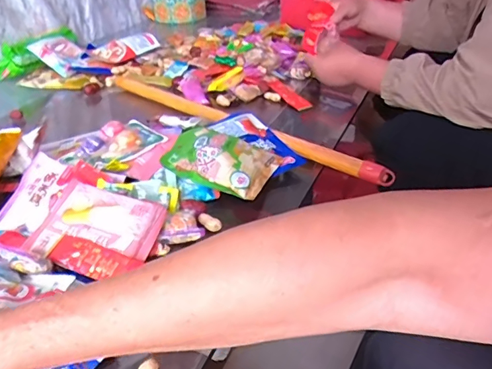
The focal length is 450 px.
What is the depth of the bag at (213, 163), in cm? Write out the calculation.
Opposite edges: (174, 143), (268, 180)
Real size ≈ 14.2 cm
Size in the image = √((268 - 174)² + (180 - 143)²) = 101 px
Depth = focal length · real size / size in the image = 450 · 14.2 / 101 = 63.3 cm
